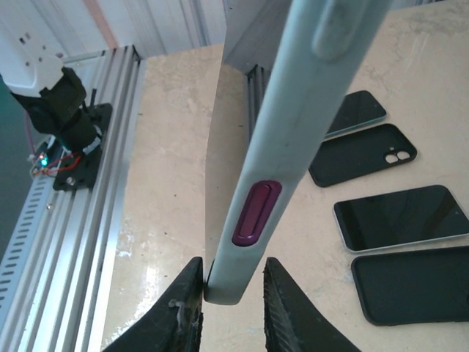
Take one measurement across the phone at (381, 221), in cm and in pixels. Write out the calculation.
True size ~ 14.7 cm
Endpoints: (339, 229), (461, 208)
Size in pixels = sqrt((461 - 339)**2 + (229 - 208)**2) = 124 px
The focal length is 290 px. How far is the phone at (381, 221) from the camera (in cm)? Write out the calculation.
Distance = focal length * true size / size in pixels = 290 * 14.7 / 124 = 34.4 cm
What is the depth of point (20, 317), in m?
0.369
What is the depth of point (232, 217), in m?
0.073
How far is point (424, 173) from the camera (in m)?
0.393
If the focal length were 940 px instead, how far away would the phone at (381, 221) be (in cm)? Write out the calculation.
Distance = focal length * true size / size in pixels = 940 * 14.7 / 124 = 111.4 cm
